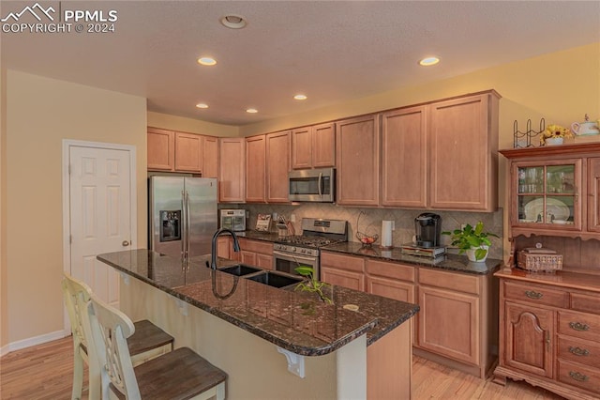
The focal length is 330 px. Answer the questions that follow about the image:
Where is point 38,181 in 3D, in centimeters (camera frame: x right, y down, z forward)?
(-264, -18, 333)

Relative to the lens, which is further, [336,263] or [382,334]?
[336,263]

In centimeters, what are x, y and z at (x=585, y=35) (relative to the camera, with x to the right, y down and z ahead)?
(212, -122, 245)

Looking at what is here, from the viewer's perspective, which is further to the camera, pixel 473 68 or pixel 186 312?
pixel 473 68

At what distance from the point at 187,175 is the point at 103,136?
141 cm

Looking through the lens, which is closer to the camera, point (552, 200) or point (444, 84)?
point (552, 200)

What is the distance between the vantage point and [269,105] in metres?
4.40

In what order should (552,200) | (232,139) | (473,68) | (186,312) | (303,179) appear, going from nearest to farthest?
1. (186,312)
2. (552,200)
3. (473,68)
4. (303,179)
5. (232,139)

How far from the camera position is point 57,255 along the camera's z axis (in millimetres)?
3477

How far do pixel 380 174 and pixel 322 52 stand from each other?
1.44 m

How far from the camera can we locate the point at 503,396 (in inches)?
97.5

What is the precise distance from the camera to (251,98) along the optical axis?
13.2 feet

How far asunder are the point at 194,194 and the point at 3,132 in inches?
78.7

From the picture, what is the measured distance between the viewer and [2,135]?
3.08 metres

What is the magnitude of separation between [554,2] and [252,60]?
7.07ft

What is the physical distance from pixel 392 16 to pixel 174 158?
11.7 ft

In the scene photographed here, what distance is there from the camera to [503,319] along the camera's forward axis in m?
2.60

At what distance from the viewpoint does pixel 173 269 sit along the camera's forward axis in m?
2.09

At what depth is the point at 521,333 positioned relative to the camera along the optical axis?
2.51 metres

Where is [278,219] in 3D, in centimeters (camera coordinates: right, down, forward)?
(-33, 30, 515)

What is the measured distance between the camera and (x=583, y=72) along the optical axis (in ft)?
8.66

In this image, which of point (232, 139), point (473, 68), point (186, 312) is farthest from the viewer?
point (232, 139)

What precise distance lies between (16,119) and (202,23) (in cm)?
232
